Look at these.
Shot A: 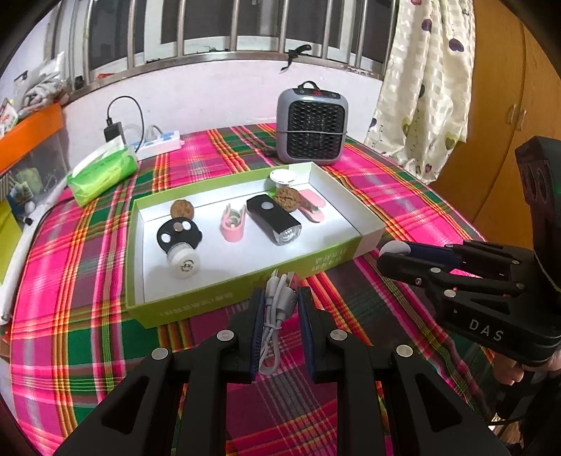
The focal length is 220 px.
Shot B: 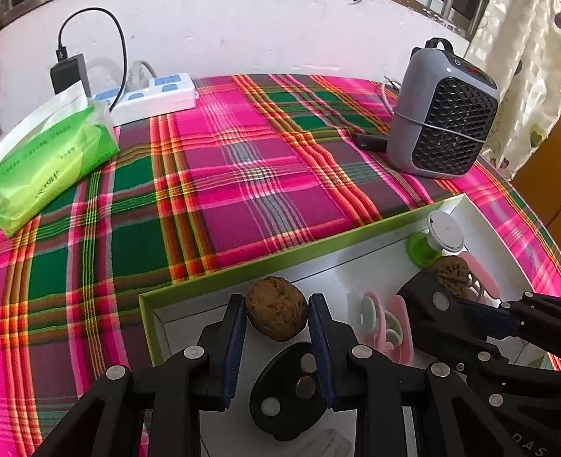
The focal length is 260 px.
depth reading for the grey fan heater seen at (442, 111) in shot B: 0.183 metres
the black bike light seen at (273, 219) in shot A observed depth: 0.214 metres
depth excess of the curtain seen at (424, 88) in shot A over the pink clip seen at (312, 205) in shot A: 0.246 metres
